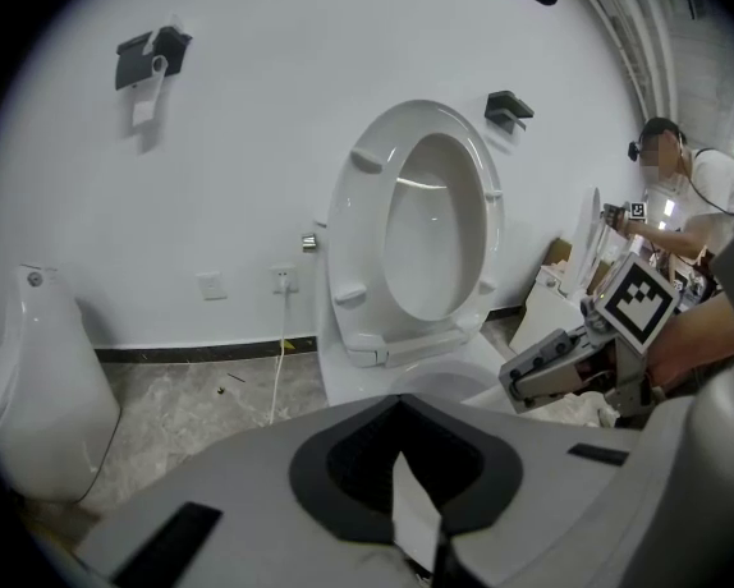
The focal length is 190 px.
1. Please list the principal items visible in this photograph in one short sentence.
A toilet with its seat raised, a urinal, wall-mounted holders, wall outlets, a white cord, gripper devices and a person are visible.
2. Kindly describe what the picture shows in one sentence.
The picture shows a wide-angle view of a white-walled restroom setting in which a gripper bearing a black-and-white marker is held near a toilet, while a person works in the background.
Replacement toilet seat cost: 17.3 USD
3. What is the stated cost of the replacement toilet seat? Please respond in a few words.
17.3 USD
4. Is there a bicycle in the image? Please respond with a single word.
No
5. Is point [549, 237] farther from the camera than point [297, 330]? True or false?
true
